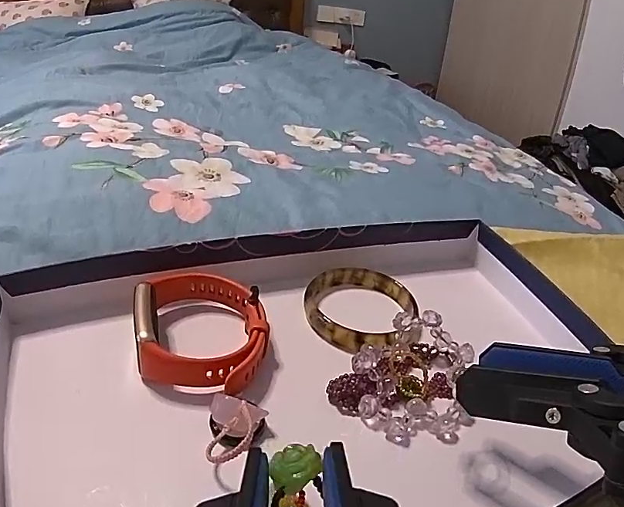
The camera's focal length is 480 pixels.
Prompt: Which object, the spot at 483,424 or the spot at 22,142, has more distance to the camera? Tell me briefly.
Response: That's the spot at 22,142.

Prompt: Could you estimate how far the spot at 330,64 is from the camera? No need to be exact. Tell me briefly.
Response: About 55 in.

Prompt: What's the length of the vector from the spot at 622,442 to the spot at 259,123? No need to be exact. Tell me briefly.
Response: 33 in

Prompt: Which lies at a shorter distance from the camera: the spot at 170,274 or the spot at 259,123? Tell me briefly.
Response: Looks like the spot at 170,274.

